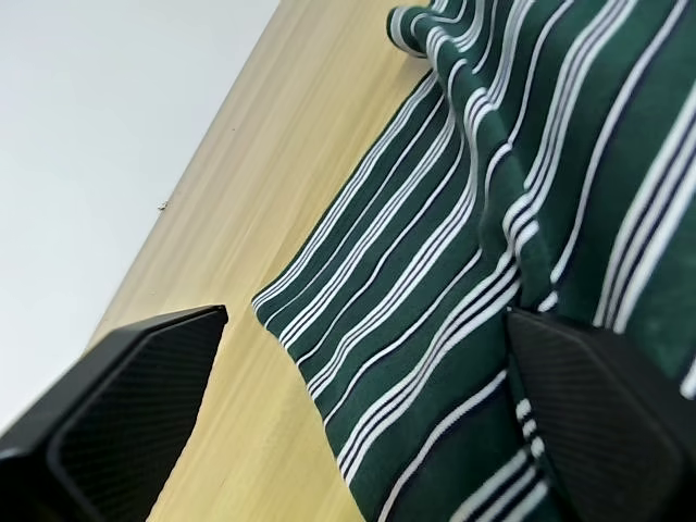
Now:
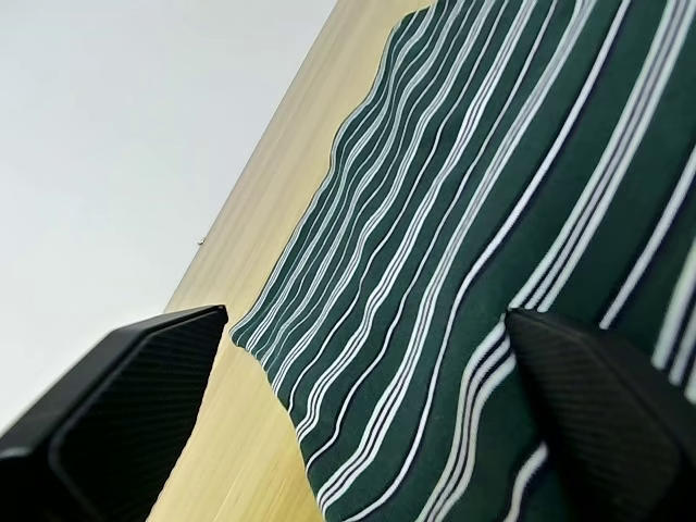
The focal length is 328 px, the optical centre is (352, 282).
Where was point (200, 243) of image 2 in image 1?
[162, 208]
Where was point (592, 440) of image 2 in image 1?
on the gripper
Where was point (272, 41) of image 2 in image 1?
out of view
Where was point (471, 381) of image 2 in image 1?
moved
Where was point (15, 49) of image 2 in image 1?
out of view
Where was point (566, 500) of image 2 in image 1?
on the gripper
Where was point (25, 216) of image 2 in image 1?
out of view
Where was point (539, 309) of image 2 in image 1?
on the gripper
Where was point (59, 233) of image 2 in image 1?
out of view
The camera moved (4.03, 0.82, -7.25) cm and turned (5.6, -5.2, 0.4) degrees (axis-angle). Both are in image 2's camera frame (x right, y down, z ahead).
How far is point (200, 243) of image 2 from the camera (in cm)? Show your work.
In image 1: (162, 208)
Lens distortion: small
Corrected for the turn = (162, 208) rotated by (-5.6, 5.2, -0.4) degrees = (202, 245)
Parallax in x = 202 - 200 = 2 px, too small to triangulate
Estimated depth: about 64.6 cm
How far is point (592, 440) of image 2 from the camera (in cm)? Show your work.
In image 1: it moves with the camera, so can't triangulate
Estimated depth: about 5.6 cm
